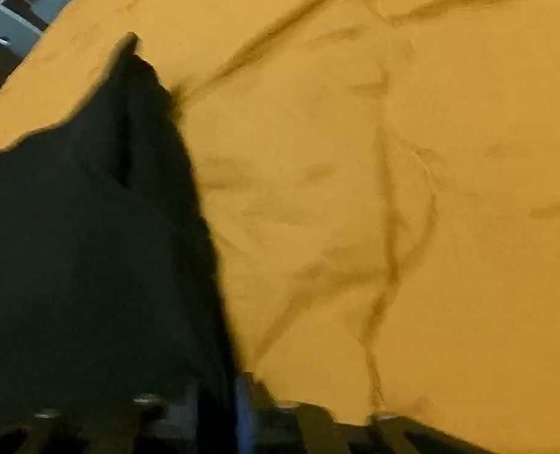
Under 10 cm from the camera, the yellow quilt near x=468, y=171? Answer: No.
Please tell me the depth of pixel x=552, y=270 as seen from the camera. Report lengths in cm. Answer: Approx. 12.5 cm.
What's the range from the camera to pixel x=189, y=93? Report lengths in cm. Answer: Approx. 32.3 cm.
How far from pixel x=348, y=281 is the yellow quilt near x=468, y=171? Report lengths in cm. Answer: Approx. 6.5 cm.
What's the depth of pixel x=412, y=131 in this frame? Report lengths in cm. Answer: Approx. 19.4 cm.
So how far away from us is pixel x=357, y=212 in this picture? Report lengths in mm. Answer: Approx. 181 mm.
